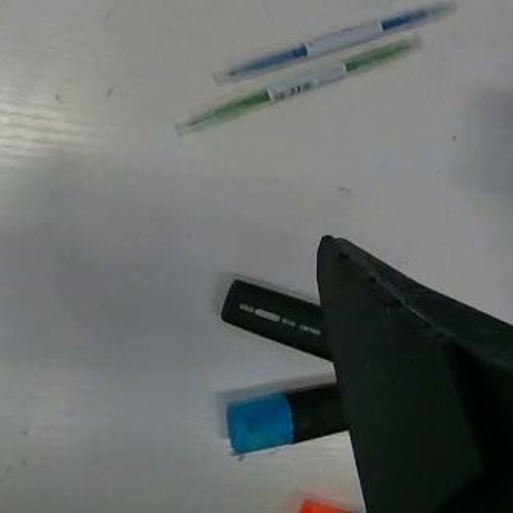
Input: Along the approach vector, what's the offset from the TCP to the green pen @ [292, 87], in centimetres?
Output: Something like 17.4 cm.
Input: Tell me the along-axis distance from the gripper's tips to the blue pen @ [331, 42]. Report lengths in centimetres.
Output: Estimated 19.7 cm.
Input: Check whether the blue pen @ [331, 42] lies right of the TCP. Yes or no?
Output: Yes
Input: Should the TCP slide left or right to align with the green pen @ [292, 87]?
Output: I'm going with right.
